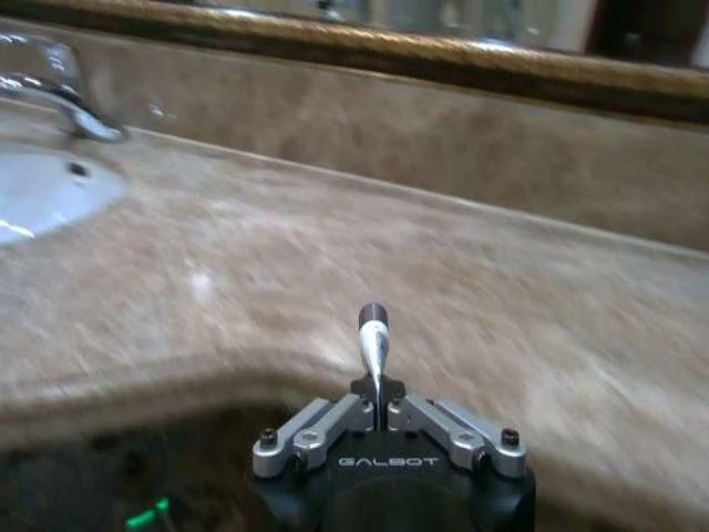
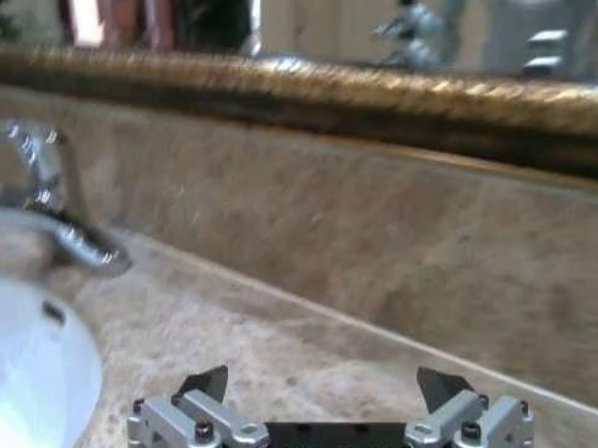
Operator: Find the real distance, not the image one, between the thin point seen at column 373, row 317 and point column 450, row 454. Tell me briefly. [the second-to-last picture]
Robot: Estimated: 10.9 centimetres.
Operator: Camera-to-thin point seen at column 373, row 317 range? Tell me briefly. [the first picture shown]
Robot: It's 22.8 centimetres away.
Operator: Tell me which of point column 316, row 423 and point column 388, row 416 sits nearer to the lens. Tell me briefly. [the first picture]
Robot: point column 316, row 423
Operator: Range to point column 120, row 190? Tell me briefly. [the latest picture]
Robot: Close to 52.5 centimetres.
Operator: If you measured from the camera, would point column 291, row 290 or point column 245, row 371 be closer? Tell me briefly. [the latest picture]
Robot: I'd say point column 245, row 371.
